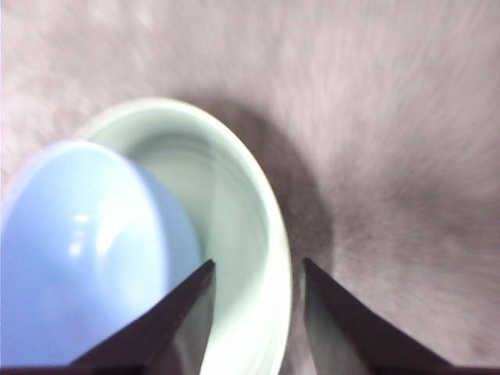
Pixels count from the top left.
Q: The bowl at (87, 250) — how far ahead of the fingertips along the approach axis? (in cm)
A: 8.9cm
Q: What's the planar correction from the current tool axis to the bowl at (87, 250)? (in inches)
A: 4.2in left; 1.8in down
